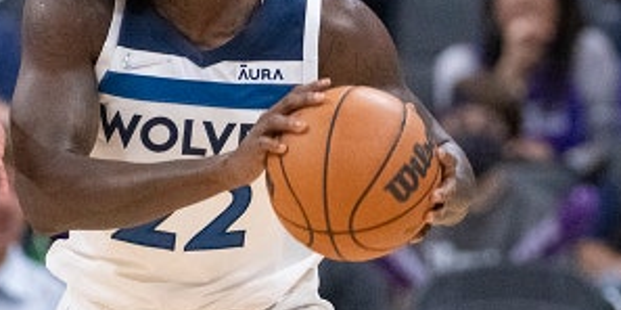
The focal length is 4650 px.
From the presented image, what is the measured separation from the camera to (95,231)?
38.2 feet

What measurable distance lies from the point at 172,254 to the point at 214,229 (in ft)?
0.43

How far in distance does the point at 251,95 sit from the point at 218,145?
162mm

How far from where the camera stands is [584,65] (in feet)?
70.3

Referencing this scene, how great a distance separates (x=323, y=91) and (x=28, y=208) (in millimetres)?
846

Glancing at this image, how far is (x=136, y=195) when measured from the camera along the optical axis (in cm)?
1078

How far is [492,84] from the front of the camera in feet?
67.5

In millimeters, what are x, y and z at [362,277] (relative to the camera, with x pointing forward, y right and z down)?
(18750, 211, 493)

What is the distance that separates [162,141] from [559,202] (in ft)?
28.6

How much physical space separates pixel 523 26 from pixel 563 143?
630mm

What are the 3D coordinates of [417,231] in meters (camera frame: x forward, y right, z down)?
(10.88, 0.25, 0.18)

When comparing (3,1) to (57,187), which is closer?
(57,187)

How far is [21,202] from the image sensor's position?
1112 centimetres

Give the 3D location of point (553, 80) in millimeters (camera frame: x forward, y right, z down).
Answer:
(21315, 1111, -340)

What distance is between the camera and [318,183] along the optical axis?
1058 centimetres

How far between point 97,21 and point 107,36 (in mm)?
45

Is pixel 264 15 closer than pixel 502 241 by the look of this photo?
Yes

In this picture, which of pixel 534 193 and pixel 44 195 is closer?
pixel 44 195

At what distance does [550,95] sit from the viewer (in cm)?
2138

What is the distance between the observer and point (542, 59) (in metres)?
21.3

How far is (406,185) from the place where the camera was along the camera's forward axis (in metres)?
10.7
